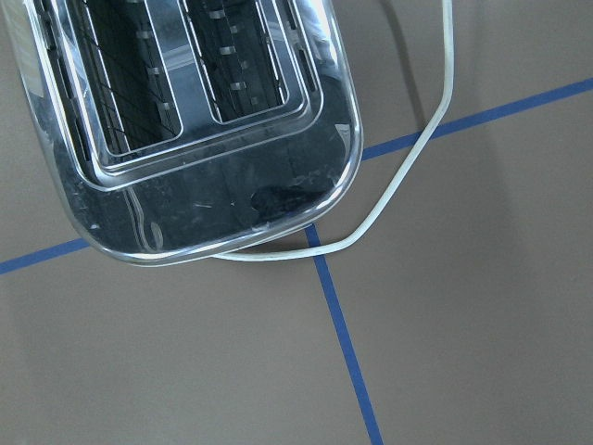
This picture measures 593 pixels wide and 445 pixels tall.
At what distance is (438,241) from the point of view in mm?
383

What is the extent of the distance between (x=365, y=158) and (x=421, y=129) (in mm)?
56

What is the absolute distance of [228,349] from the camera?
38.5 cm

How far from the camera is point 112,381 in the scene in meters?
0.39

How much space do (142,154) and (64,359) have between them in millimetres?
276

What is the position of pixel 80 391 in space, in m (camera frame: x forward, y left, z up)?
(0.388, 0.196, -0.151)

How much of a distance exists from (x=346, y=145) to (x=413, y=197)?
0.647 feet

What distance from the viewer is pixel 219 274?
0.39m

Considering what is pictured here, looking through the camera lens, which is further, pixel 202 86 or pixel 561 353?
pixel 561 353

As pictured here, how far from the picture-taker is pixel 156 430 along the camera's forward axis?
15.16 inches

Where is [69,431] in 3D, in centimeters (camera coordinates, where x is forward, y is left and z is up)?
(38.7, 20.6, -18.7)

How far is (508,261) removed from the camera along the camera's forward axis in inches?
15.00

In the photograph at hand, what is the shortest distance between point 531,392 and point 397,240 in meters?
0.18

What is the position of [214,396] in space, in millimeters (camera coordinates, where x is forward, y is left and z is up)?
(385, 73, -154)

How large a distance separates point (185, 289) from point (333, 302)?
0.13 meters

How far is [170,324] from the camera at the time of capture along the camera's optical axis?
38.7 cm

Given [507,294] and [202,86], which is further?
[507,294]

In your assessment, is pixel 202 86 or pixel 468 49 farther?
pixel 468 49

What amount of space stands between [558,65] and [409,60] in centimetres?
13.4

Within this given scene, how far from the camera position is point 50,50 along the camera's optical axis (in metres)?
0.21

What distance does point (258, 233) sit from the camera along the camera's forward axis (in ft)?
0.68
